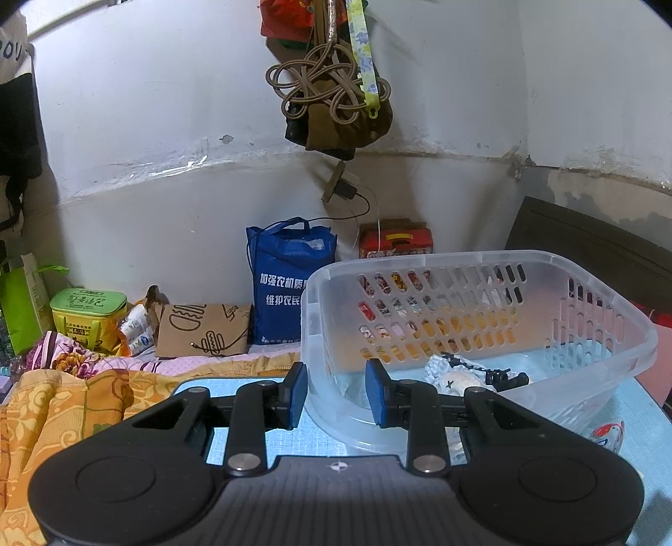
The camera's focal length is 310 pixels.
* **the red box at [395, 245] depth value:** 103.0 cm
* **green tin (x, y):** [87, 310]
* **blue bag pixel:** [286, 285]
* **sensor-to-point [359, 50] distance:** 55.2 cm
